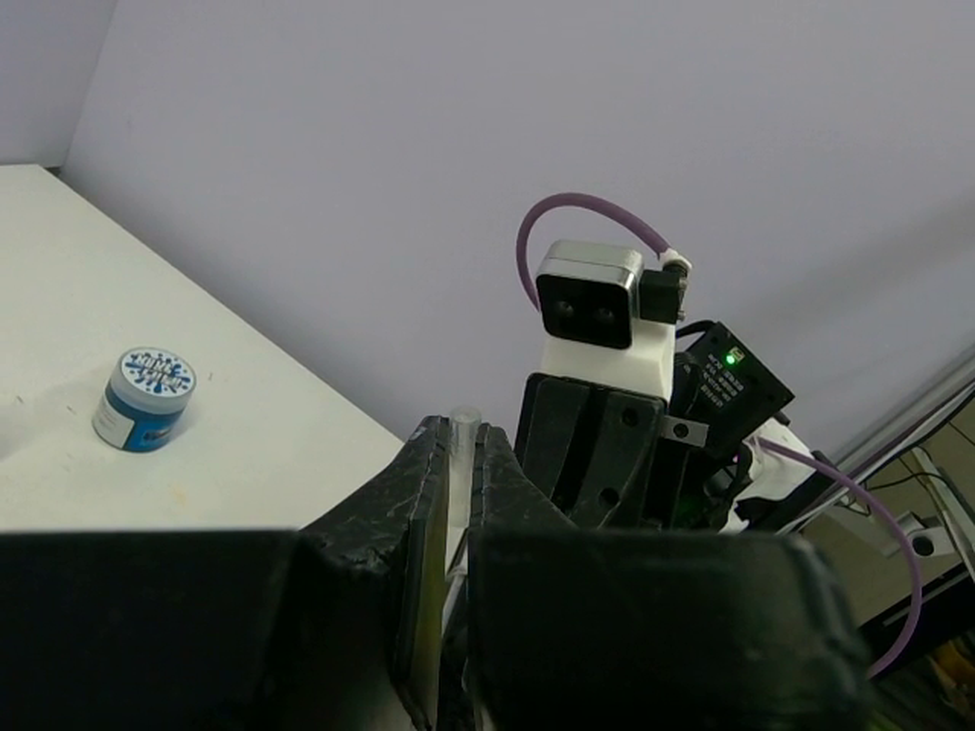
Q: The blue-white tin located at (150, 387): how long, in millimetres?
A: I make the blue-white tin located at (150, 387) about 91 mm.
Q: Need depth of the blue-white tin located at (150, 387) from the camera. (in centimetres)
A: Its depth is about 49.3 cm.
